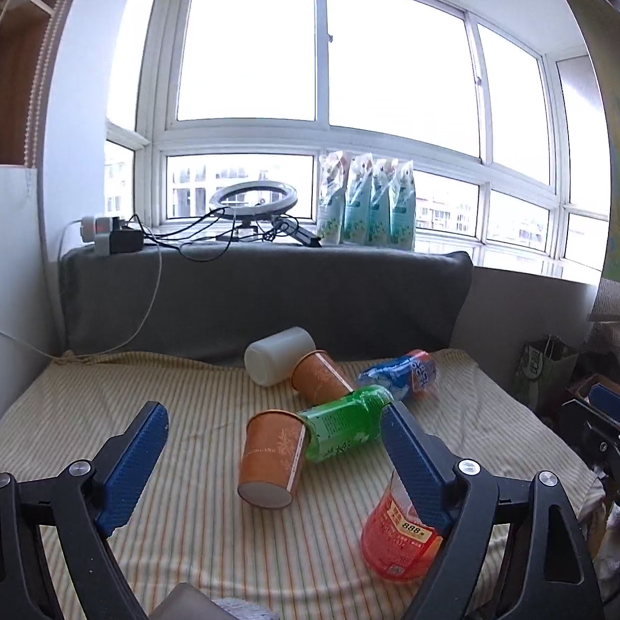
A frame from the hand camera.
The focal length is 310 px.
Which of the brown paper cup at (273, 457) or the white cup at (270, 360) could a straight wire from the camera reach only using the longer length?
the white cup
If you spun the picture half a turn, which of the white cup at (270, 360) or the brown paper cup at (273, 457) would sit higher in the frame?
the brown paper cup
